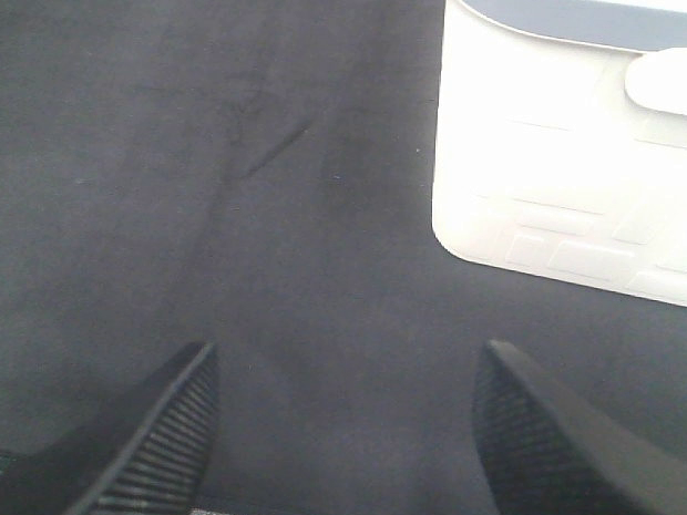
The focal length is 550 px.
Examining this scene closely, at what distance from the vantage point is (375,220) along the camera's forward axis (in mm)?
393

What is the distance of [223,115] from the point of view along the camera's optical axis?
17.79 inches

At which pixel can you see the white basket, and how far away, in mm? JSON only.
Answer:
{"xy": [567, 179], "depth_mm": 267}

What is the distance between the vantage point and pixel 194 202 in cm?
40.7

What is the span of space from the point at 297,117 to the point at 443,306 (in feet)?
0.655

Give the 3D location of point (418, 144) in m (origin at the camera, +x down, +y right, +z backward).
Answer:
(-0.088, 0.058, -0.430)

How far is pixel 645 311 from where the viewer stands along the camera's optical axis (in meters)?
0.350

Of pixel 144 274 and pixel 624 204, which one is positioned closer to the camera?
pixel 624 204

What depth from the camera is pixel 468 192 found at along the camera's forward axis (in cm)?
30.1

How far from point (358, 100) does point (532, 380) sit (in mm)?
391

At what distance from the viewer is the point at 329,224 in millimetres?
393

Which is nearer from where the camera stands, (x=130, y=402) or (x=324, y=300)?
(x=130, y=402)

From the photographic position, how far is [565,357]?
0.337m

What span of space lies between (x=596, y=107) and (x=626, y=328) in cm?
17.5

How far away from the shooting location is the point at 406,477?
0.305 meters

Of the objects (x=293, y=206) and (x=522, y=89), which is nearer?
(x=522, y=89)

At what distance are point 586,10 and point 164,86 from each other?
0.373 m

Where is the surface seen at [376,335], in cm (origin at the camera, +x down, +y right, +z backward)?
(4.8, 2.0, -34.8)
